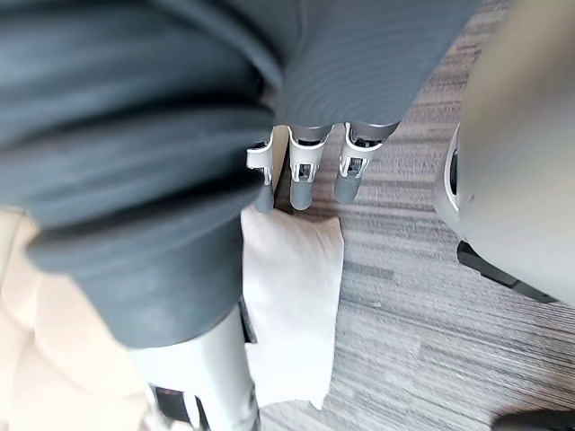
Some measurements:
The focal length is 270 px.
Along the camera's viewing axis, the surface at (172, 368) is 6 cm out.
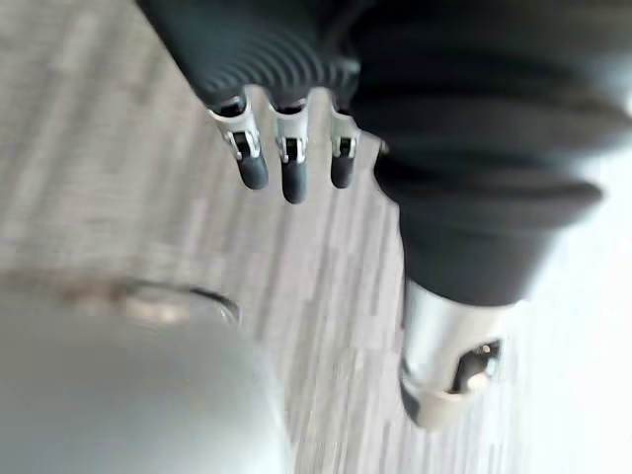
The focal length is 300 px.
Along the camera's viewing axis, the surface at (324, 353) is 75 cm out.
